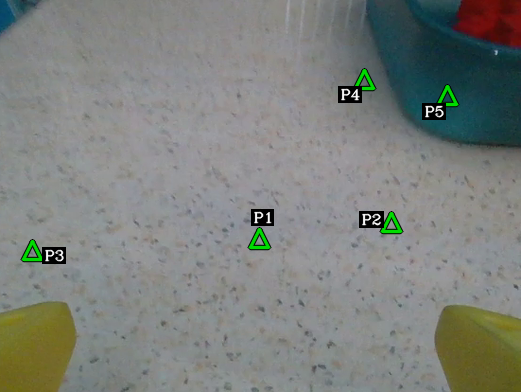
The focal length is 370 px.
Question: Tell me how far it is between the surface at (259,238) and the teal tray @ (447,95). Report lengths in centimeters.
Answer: Going straight from the surface at (259,238) to the teal tray @ (447,95) covers 12.9 centimetres.

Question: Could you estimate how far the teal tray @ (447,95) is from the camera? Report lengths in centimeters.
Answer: The z-distance from the camera to the teal tray @ (447,95) is 20.1 centimetres.

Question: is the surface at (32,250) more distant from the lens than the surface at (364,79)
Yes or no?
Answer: no

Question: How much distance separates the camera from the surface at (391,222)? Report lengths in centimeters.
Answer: Looking through the camera, the surface at (391,222) is about 18.5 centimetres away.

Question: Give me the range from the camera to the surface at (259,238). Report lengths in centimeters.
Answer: The surface at (259,238) is at a depth of 17.7 centimetres.

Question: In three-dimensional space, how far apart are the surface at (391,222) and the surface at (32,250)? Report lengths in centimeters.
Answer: Between the surface at (391,222) and the surface at (32,250), the distance is 17.4 centimetres.

